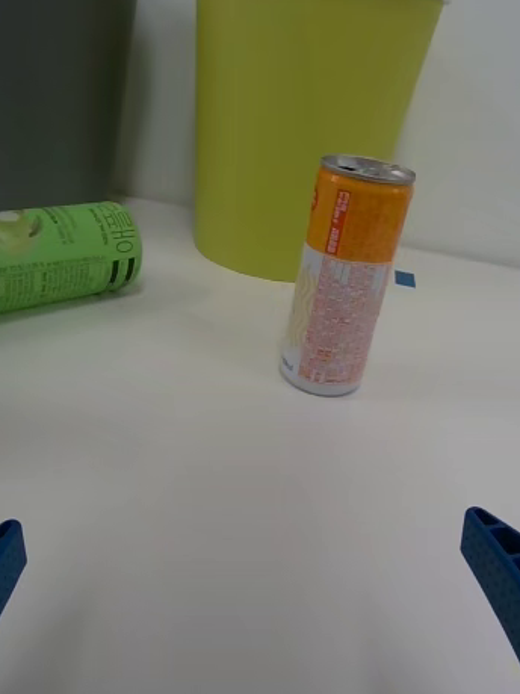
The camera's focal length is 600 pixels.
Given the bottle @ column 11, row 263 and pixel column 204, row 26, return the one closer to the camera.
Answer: That would be the bottle @ column 11, row 263.
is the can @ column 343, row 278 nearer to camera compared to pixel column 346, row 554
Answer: No
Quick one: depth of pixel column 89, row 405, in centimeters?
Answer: 31.8 centimeters, roughly.
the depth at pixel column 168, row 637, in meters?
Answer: Pixel column 168, row 637 sits about 0.206 meters away.
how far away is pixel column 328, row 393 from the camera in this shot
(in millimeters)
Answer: Depth: 362 millimeters.
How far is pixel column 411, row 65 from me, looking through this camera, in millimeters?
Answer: Somewhere near 452 millimeters.
